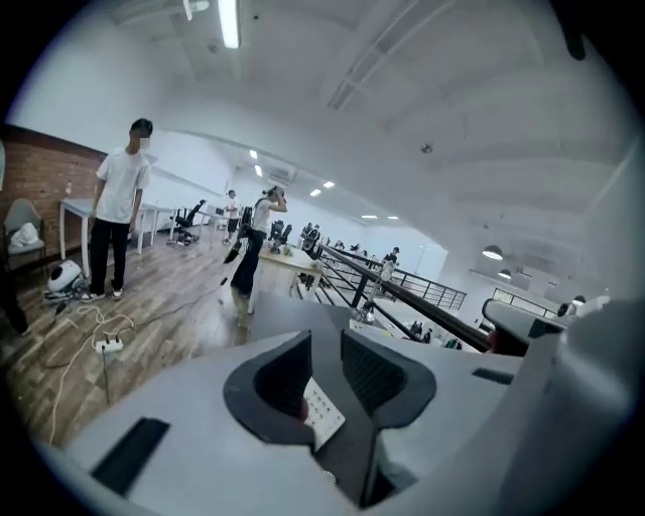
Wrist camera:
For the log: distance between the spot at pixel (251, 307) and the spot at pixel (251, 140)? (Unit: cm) 247.7 centimetres
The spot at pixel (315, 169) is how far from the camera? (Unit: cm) 239.0 centimetres
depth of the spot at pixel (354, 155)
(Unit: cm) 249.9 centimetres
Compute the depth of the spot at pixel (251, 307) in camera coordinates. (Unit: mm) 1733 millimetres
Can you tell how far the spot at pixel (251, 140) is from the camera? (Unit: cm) 192.9 centimetres
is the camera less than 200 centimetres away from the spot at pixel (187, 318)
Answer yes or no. Yes
